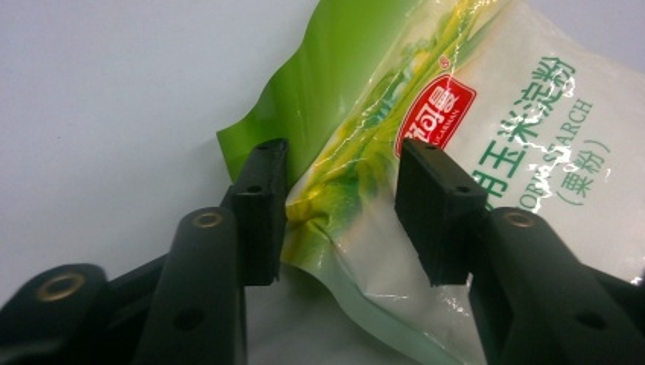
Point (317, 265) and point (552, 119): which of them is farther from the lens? point (552, 119)
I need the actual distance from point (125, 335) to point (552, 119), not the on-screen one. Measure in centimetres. about 13.3 cm
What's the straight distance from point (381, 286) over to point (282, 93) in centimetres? about 6.2 cm
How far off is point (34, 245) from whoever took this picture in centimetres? about 9.6 cm
